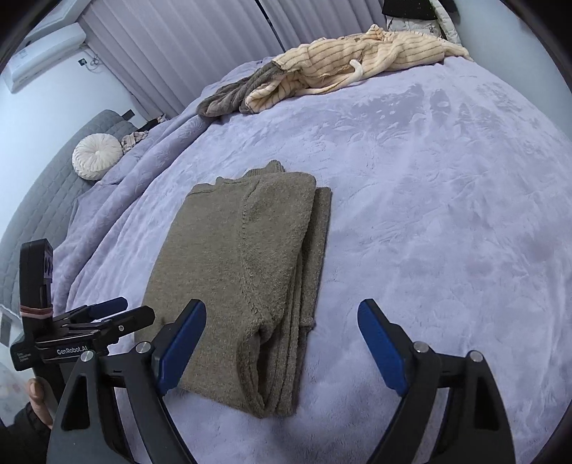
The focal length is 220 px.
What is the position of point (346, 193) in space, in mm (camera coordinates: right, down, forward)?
(74, -57, 236)

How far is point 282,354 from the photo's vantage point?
15.4cm

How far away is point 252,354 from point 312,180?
176 mm

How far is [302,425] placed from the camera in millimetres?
123

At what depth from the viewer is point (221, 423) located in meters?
0.148

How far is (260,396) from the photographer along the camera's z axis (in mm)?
134

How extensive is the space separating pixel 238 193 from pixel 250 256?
0.106m

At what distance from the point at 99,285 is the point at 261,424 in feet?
1.709

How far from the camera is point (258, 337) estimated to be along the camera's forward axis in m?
0.150

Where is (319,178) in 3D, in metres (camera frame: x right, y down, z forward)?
(0.050, -0.084, 0.267)

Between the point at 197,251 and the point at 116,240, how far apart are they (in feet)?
1.561

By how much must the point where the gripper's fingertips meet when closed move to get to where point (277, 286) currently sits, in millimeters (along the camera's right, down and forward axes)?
(-3, -3, 43)

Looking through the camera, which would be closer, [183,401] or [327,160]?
[183,401]

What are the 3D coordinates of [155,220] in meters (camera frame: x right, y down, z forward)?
(-0.269, -0.052, 0.419)

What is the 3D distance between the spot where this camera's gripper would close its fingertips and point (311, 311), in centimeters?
5.5

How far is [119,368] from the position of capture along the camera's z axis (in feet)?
0.183

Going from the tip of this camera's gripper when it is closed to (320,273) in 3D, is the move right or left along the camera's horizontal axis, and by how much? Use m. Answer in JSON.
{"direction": "right", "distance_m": 0.035}

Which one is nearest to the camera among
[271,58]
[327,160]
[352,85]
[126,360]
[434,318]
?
[126,360]

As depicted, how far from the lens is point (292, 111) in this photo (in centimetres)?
36.6

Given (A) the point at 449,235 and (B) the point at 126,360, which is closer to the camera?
(B) the point at 126,360

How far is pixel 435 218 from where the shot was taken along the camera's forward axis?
170mm

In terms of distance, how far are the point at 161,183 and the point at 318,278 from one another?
0.511 metres

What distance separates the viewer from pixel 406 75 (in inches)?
13.06

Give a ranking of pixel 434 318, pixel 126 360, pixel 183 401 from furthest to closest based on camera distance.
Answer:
1. pixel 183 401
2. pixel 434 318
3. pixel 126 360

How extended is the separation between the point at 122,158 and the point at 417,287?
59.06 inches

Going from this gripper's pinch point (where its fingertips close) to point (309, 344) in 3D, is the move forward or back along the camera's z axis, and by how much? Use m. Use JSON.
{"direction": "forward", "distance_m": 0.034}

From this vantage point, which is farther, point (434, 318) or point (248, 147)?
point (248, 147)
